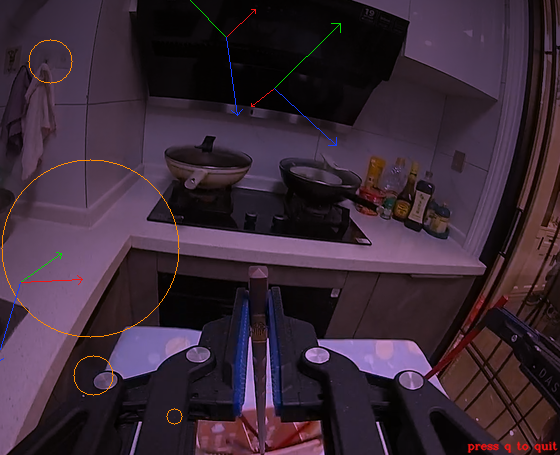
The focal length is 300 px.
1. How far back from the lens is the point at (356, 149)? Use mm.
1379 millimetres
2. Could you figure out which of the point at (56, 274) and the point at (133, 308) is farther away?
the point at (133, 308)
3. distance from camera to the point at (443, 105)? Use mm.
1339 millimetres
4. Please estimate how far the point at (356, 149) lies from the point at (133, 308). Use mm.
1171 millimetres
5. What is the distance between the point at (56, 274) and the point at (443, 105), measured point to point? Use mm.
1758 millimetres
